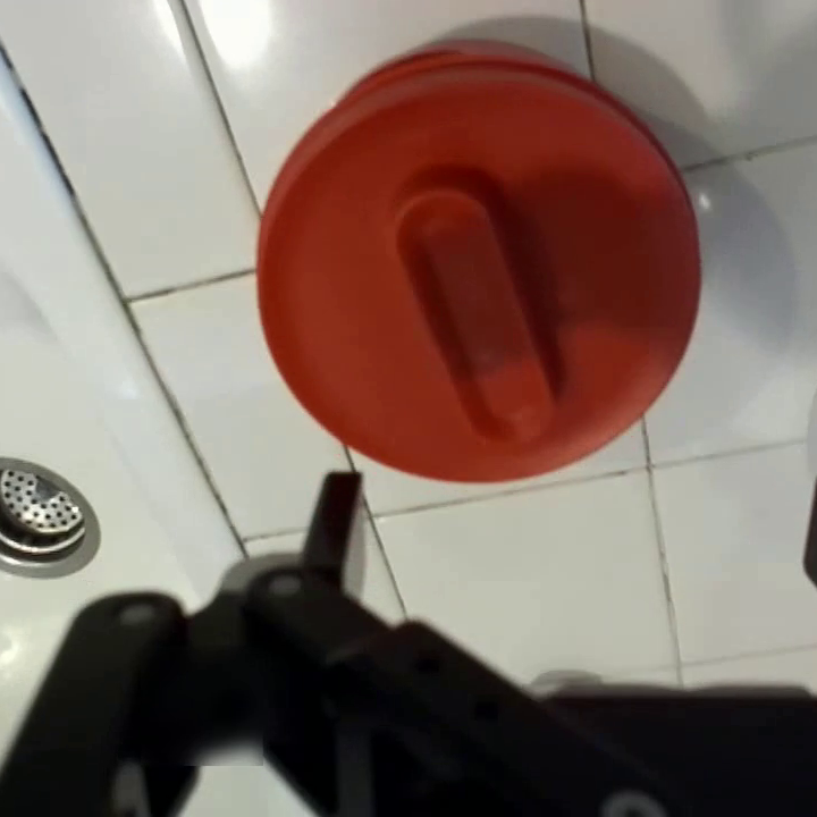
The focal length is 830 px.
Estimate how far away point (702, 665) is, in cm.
37.4
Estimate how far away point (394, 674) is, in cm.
9.0
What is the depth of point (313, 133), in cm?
20.7
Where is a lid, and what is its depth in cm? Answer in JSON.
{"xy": [431, 305], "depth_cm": 20.4}
